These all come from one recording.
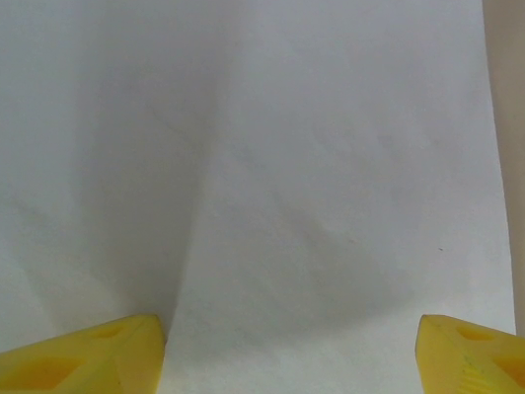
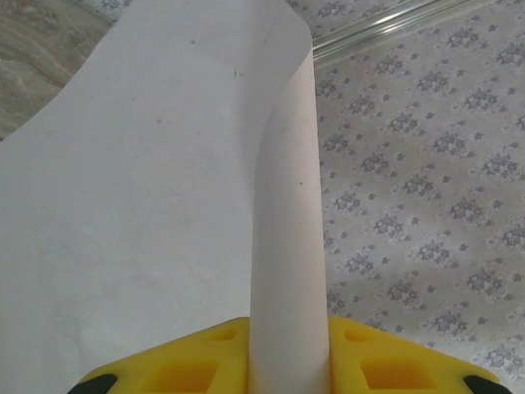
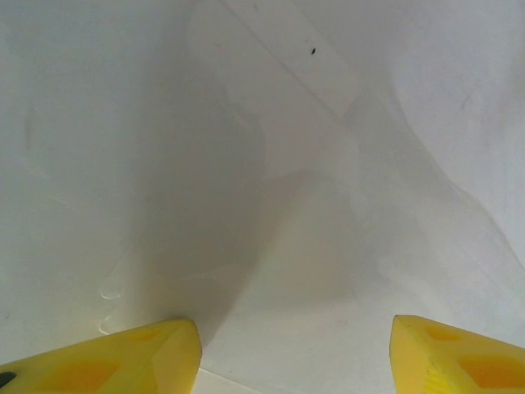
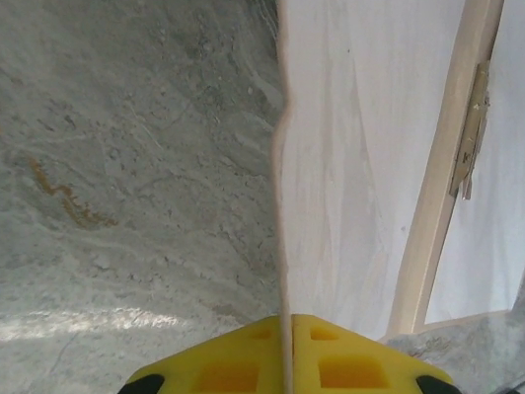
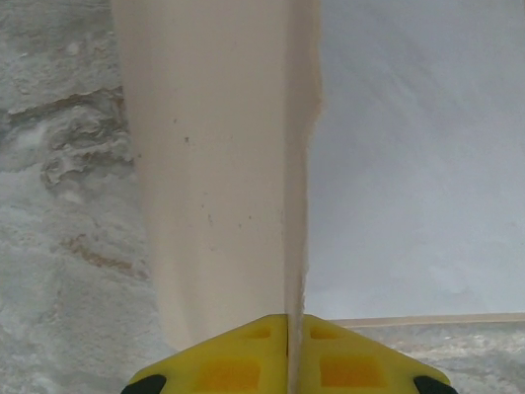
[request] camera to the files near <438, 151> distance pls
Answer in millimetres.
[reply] approximately 207 millimetres
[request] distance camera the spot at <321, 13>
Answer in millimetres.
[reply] approximately 227 millimetres
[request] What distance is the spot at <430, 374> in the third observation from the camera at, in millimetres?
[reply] approximately 67 millimetres
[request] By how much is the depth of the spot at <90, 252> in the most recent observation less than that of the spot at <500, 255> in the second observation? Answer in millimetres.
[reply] 275 millimetres
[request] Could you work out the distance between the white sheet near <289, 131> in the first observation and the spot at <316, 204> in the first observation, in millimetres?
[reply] approximately 19 millimetres
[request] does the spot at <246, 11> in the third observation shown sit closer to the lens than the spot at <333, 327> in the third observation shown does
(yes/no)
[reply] yes
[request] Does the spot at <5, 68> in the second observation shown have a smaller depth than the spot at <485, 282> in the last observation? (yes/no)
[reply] no
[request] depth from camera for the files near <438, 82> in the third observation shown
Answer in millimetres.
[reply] approximately 88 millimetres
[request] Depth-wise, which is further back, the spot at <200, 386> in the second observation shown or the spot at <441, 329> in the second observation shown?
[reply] the spot at <441, 329> in the second observation shown
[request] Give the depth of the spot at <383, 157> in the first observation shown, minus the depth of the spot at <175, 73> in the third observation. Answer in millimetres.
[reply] 24 millimetres
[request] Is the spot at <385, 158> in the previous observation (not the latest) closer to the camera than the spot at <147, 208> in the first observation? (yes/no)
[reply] no
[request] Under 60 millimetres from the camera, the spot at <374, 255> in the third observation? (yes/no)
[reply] no
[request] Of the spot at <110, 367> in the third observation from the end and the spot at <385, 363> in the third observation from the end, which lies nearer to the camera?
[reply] the spot at <110, 367> in the third observation from the end
